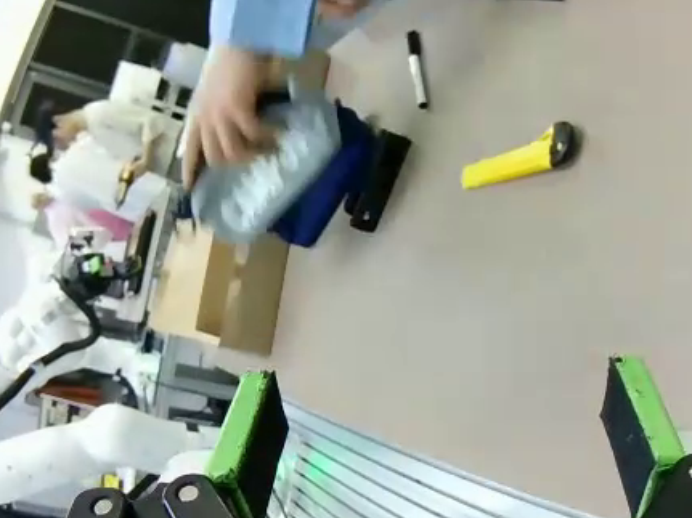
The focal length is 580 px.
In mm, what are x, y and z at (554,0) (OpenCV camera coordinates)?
(189, -239, 480)

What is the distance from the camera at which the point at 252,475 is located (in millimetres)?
119

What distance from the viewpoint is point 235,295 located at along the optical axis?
90.0cm

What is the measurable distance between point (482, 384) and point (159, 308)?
2.879 feet

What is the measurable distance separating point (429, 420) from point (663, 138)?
322mm

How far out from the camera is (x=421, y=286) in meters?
0.588

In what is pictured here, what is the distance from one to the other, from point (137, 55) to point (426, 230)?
6.371 meters

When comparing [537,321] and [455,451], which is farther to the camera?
[455,451]

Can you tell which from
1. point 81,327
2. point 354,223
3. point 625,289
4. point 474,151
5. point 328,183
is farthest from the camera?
point 81,327

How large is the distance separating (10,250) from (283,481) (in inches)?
217.34

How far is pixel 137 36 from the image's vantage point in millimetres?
5962

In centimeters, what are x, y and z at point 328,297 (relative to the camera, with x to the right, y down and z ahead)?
(-2.4, 5.1, 77.4)

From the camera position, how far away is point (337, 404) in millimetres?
689

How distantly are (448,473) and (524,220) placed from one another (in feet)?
1.217

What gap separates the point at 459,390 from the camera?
0.499 meters

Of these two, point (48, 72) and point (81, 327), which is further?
point (48, 72)

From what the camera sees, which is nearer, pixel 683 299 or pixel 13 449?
pixel 683 299

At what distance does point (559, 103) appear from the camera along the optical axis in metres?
0.456

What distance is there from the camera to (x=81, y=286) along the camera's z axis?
1.128 m

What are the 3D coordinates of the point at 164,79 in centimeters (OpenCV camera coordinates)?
(-193.9, -185.4, 577.2)

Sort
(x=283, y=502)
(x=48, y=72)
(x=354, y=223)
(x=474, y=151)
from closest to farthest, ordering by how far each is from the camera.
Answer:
(x=474, y=151), (x=354, y=223), (x=283, y=502), (x=48, y=72)

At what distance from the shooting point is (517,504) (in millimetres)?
570

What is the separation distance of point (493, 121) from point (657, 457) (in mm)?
479
